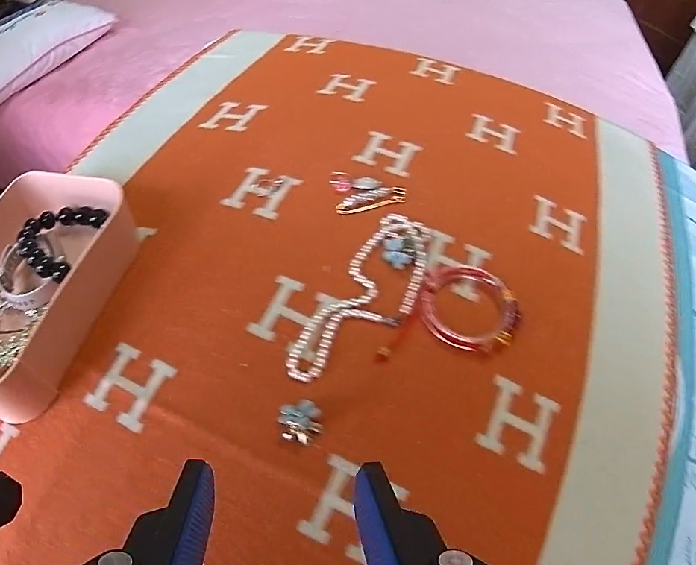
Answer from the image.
Question: Tell me the distance from the viewpoint to the brooch at column 301, row 421.
1) 16.9 in
2) 9.0 in
3) 31.9 in
4) 4.8 in
Answer: 2)

Question: dist the point at column 109, row 226 to the point at column 230, row 135?
1) 12.1 in
2) 6.3 in
Answer: 2)

Question: If you measured from the camera, would the pink tray at column 66, row 308 or the point at column 607, row 267 be closer?
1) the point at column 607, row 267
2) the pink tray at column 66, row 308
Answer: 2)

Question: If I drew a straight line from the point at column 500, row 244 to the pink tray at column 66, row 308, how long would it be?
1) 18.8 in
2) 11.4 in
Answer: 2)

Question: Tell me: the point at column 109, row 226 or the point at column 230, row 135, which is nearer the camera?
1) the point at column 230, row 135
2) the point at column 109, row 226
Answer: 2)

